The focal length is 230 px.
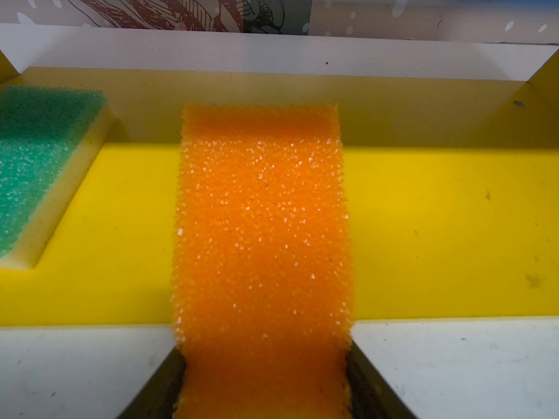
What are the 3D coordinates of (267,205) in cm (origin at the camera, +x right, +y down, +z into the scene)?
(-0.5, -0.2, 9.3)

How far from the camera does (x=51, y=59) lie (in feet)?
0.715

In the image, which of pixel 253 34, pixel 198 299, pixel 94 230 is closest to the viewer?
pixel 198 299

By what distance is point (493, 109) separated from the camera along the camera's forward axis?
220 mm

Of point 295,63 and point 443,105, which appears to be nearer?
point 443,105

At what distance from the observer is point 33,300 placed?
110 millimetres

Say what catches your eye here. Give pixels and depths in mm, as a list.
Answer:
- orange-topped sponge (262, 224): 91 mm
- green-topped sponge (9, 170): 120 mm

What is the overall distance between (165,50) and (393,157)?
9.86 inches

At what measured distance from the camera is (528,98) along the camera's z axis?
23.3 centimetres

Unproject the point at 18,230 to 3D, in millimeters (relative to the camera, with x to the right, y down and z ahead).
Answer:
(-129, 10, 108)

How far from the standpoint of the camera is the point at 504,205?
16.7 cm

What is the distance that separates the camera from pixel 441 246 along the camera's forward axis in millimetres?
148

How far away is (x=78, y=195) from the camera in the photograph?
0.138 metres

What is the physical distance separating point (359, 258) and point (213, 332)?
9.1cm

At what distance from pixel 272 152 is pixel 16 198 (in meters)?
0.135

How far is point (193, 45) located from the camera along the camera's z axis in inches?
9.94

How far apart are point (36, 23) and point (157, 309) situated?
39.9 cm

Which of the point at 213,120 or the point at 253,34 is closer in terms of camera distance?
the point at 213,120
